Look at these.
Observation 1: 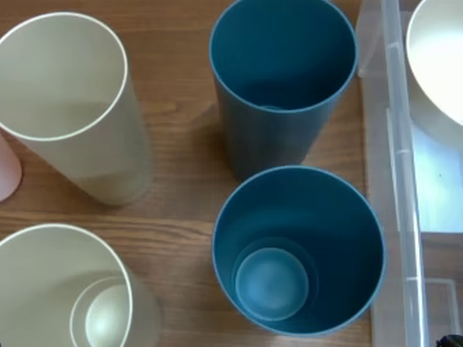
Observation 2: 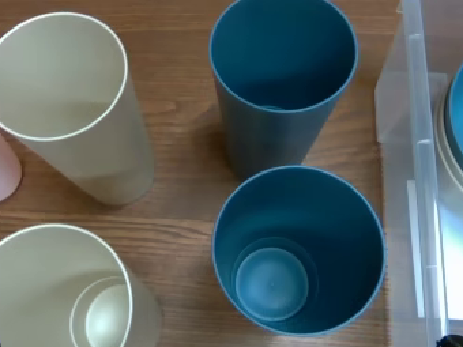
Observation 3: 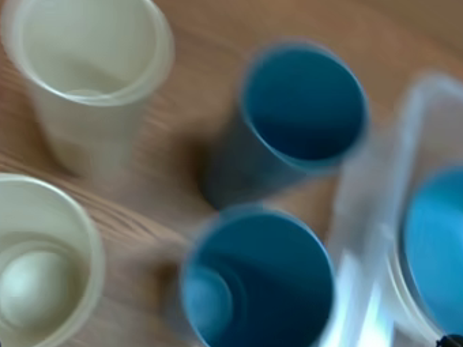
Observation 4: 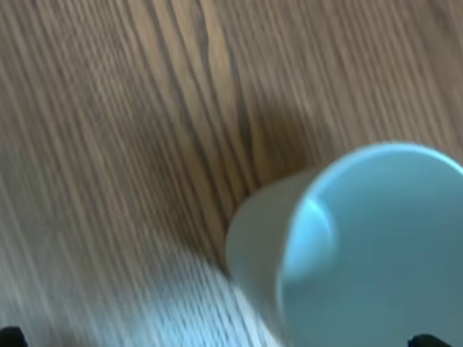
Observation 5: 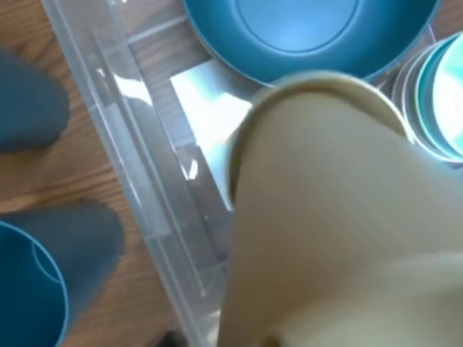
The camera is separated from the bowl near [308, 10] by 350 mm.
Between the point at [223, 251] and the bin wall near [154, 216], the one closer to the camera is the bin wall near [154, 216].
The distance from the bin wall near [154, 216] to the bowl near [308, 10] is 203 mm.
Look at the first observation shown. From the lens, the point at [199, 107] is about 447 mm away.
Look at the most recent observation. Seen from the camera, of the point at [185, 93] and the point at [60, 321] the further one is the point at [185, 93].
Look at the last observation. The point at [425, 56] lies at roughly 260 mm from the camera.
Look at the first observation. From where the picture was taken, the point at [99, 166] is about 307 mm away.
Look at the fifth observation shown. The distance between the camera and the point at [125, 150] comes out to 263 mm.
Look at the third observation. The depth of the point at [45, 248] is 370 mm.
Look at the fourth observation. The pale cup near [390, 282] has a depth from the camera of 169 mm.
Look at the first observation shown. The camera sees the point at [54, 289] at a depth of 319 mm.
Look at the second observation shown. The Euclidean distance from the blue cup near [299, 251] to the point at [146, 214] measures 143 mm.
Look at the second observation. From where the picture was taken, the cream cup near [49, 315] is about 321 mm away.
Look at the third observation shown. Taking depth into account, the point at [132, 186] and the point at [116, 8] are 166 mm apart.
